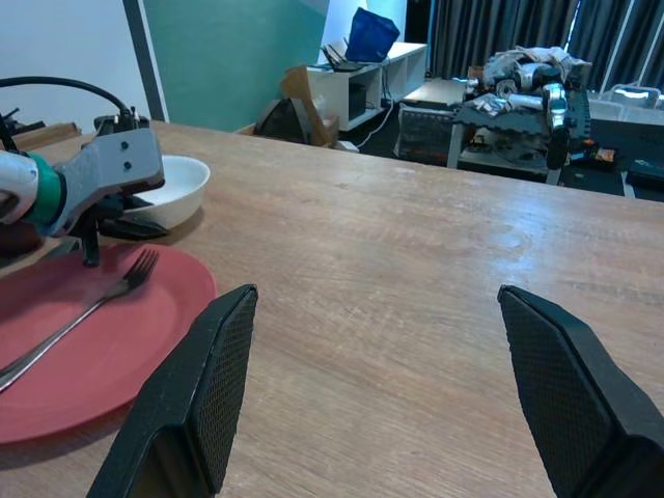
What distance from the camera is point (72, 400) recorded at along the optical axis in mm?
252

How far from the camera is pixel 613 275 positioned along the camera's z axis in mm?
388

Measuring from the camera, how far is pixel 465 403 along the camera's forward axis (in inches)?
10.48

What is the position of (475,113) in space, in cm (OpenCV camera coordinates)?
(63.3, -56.5, 183.2)

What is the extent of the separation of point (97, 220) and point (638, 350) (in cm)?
45.8

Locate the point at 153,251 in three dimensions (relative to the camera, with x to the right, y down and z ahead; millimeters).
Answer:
(-170, 9, 398)

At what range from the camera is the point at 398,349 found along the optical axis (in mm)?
309

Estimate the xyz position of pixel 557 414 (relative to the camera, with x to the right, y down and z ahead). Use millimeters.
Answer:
(43, 33, 78)

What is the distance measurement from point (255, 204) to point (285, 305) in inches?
8.06

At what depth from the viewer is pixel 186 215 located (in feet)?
1.535

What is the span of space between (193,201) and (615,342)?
0.414 meters

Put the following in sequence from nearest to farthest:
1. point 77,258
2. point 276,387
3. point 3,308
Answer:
point 276,387 < point 3,308 < point 77,258

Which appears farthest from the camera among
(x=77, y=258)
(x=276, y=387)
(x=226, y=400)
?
(x=77, y=258)

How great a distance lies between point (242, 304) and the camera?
9.4cm

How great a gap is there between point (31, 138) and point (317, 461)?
2.676 ft

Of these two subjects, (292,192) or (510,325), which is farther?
(292,192)

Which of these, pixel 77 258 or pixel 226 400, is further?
pixel 77 258

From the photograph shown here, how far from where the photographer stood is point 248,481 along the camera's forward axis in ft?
0.725

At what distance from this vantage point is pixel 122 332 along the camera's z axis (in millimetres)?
317

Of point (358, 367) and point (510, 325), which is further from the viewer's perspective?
point (358, 367)

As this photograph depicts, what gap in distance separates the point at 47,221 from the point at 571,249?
49.2cm

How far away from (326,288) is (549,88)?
1866mm

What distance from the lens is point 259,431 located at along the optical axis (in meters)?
0.248
